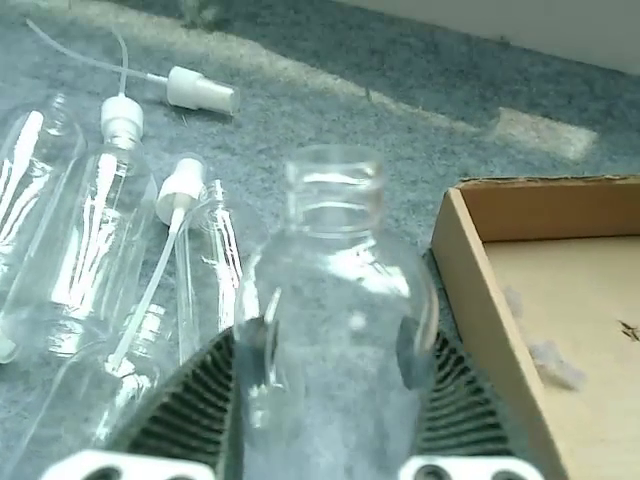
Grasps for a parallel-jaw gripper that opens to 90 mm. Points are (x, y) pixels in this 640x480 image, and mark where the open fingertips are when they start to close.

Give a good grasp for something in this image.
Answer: [[195, 130], [234, 78]]

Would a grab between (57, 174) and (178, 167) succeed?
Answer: No

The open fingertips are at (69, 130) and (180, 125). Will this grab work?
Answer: Yes

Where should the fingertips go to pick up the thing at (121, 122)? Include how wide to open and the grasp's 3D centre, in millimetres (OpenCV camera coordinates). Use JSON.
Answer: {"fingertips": [[84, 139], [161, 139]], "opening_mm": 42, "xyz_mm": [-119, -58, 259]}

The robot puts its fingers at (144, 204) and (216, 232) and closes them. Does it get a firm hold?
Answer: Yes

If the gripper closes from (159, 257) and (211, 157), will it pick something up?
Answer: Yes

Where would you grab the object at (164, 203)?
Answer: [[147, 199], [231, 209]]

